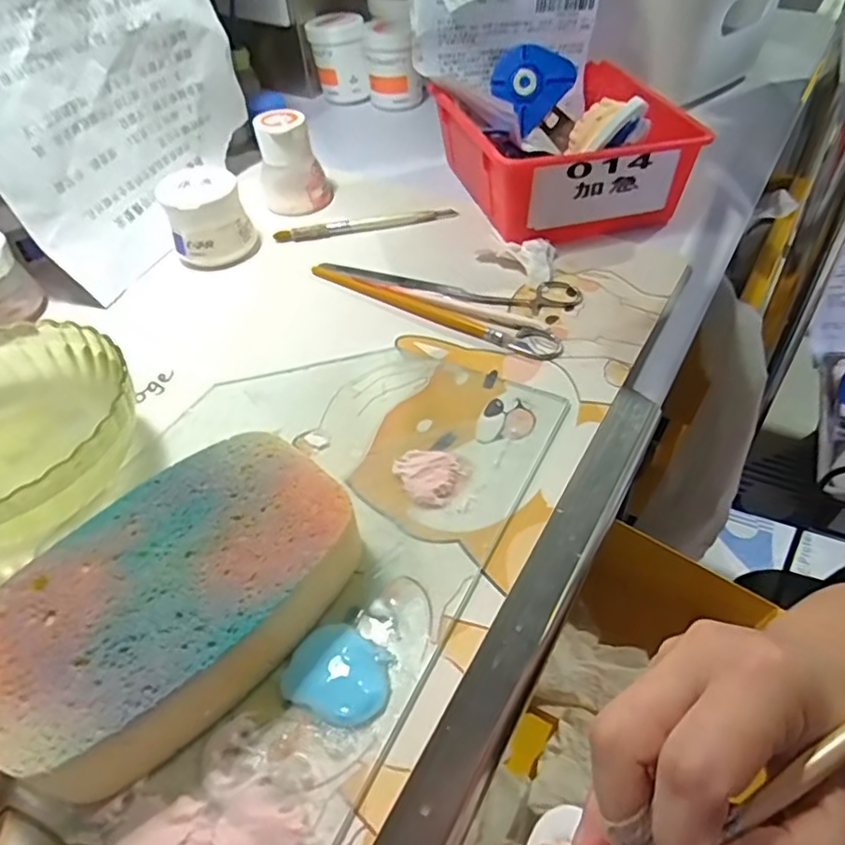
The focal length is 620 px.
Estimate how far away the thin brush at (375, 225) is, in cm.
46.1
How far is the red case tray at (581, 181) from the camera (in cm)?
47.2
